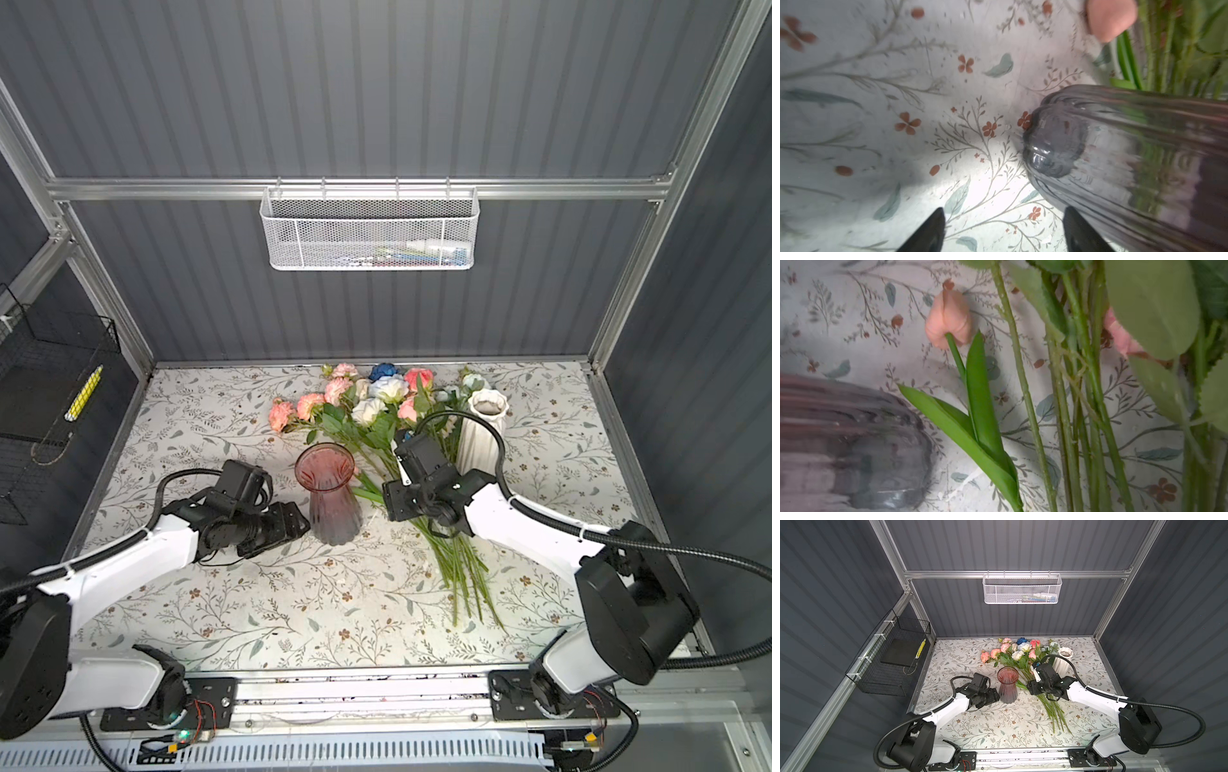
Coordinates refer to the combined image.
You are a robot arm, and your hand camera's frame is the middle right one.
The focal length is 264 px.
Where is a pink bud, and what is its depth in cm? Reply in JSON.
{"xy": [948, 317], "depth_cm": 18.1}
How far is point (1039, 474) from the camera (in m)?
0.189
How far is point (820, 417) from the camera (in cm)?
12.1
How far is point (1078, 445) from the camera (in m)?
0.162
